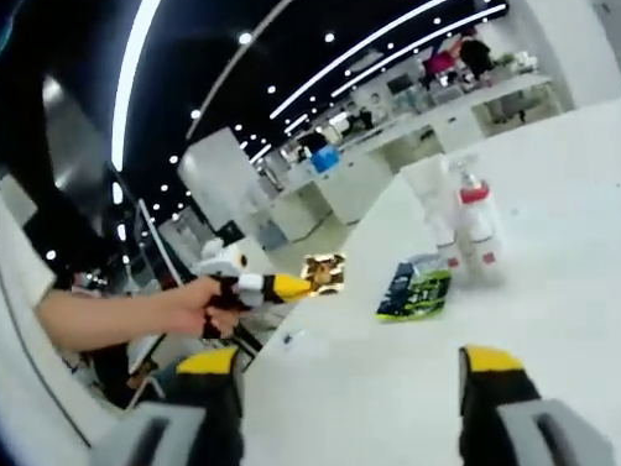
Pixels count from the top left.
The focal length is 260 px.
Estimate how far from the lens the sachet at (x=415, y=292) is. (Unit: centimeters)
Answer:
39.4 cm or so.
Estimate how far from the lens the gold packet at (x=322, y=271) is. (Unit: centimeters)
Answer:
33.2 cm or so.
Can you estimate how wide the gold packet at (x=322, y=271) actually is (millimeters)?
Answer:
That'd be about 56 mm.
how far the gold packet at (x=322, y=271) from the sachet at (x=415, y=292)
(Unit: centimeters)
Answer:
I get 15.8 cm.
